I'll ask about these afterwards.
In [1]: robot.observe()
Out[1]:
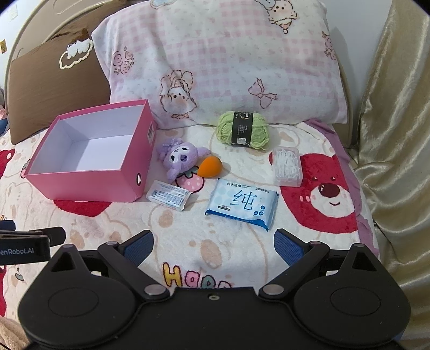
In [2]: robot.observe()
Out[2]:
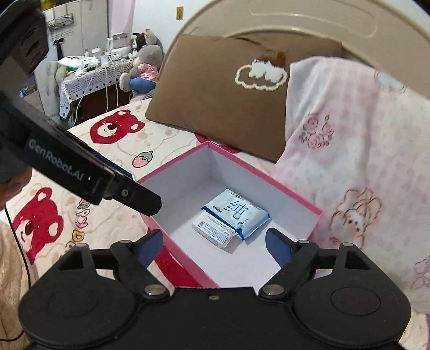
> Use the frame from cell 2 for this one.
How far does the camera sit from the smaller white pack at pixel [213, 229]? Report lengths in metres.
~0.380 m
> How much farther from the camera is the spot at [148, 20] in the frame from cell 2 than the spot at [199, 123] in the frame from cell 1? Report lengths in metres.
0.560 m
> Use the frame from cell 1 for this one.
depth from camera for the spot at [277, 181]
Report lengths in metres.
~0.389 m
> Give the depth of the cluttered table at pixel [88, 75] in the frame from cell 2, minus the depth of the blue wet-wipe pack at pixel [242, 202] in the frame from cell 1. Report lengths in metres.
0.583 m
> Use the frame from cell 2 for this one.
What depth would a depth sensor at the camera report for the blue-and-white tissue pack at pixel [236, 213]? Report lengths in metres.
~0.407 m
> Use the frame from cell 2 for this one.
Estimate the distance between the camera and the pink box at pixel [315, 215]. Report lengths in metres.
~0.306 m
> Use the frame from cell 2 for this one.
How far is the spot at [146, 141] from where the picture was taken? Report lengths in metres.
~0.638 m
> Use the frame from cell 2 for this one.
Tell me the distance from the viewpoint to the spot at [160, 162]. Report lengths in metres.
~0.562 m
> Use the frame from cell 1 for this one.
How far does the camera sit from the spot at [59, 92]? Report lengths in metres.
~0.464 m
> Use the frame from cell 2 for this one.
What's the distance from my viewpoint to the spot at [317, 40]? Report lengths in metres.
~0.337 m
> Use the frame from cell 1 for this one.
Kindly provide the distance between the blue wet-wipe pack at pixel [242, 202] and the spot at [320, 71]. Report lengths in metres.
~0.393 m
